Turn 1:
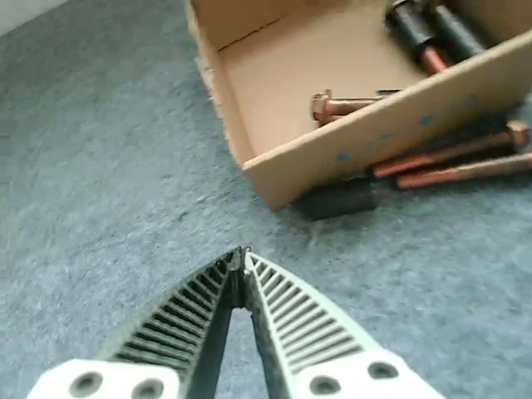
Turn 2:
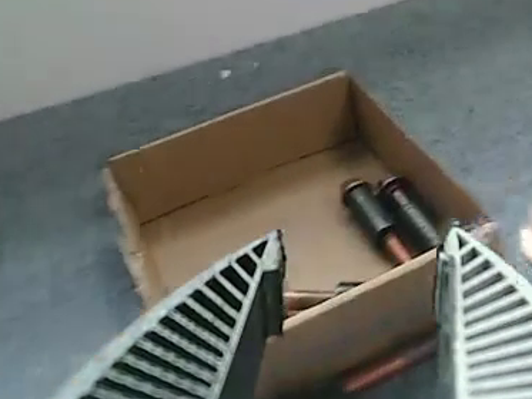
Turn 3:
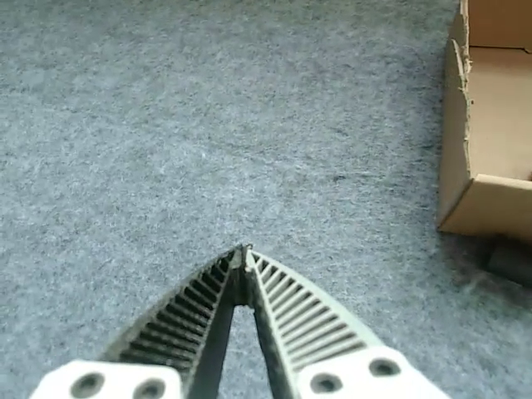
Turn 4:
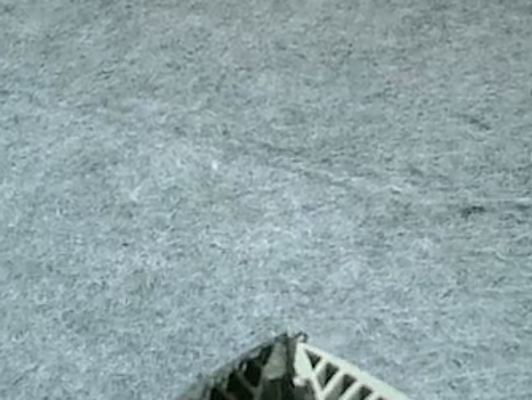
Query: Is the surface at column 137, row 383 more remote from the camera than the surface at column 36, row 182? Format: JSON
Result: {"value": false}
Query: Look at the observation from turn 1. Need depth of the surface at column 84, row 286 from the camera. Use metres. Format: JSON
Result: {"value_m": 0.244}
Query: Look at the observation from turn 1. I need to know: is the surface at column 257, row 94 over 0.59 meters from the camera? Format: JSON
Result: {"value": false}
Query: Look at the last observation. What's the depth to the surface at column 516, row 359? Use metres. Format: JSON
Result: {"value_m": 0.190}
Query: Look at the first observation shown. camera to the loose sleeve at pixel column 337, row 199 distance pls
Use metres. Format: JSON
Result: {"value_m": 0.196}
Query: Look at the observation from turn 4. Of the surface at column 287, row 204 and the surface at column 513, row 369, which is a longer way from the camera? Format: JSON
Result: {"value": "surface at column 287, row 204"}
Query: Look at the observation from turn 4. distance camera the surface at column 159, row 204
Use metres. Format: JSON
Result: {"value_m": 0.247}
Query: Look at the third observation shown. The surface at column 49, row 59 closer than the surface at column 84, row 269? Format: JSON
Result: {"value": false}
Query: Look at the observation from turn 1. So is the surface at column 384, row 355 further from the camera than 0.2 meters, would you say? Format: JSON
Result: {"value": false}
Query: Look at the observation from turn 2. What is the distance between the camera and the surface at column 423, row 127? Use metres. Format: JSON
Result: {"value_m": 0.404}
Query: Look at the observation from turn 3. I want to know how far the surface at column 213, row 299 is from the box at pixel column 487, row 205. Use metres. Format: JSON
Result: {"value_m": 0.130}
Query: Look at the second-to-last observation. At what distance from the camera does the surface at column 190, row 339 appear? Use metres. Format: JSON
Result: {"value_m": 0.089}
